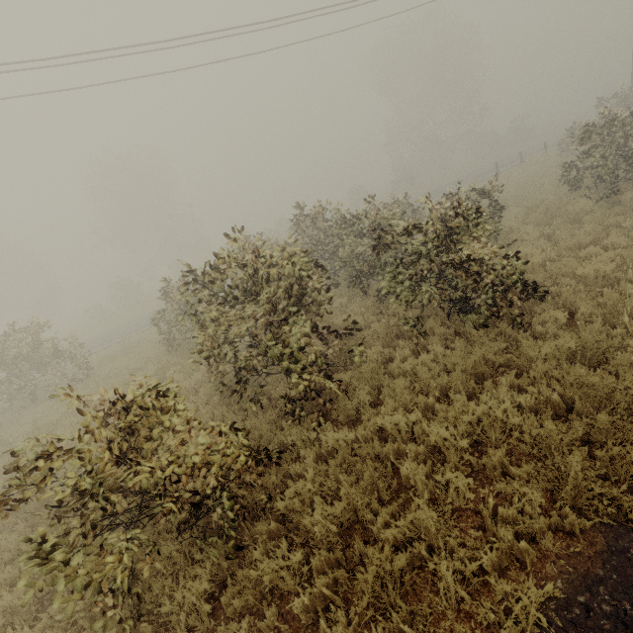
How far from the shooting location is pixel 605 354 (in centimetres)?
484

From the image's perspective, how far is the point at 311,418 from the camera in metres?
6.43

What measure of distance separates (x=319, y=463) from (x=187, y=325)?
9.31m

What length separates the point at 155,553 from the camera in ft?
13.4

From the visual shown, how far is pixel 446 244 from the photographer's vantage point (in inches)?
234

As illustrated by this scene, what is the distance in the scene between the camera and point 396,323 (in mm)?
8391

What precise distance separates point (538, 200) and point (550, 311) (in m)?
9.77

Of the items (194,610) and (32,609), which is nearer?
(194,610)

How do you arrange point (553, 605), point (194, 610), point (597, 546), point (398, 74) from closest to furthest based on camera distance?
point (553, 605), point (597, 546), point (194, 610), point (398, 74)

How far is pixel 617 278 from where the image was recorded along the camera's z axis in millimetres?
6750

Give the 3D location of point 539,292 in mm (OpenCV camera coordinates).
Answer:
(4322, -470, 6133)

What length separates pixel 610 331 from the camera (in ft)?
17.5

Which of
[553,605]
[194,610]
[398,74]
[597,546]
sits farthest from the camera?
[398,74]

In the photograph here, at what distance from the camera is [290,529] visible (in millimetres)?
4406

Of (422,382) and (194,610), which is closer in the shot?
(194,610)

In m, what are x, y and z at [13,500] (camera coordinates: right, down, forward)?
(-3.13, 1.90, 3.26)

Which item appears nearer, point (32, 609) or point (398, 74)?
point (32, 609)

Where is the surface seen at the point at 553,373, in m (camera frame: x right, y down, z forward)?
(3.48, 0.83, 4.64)
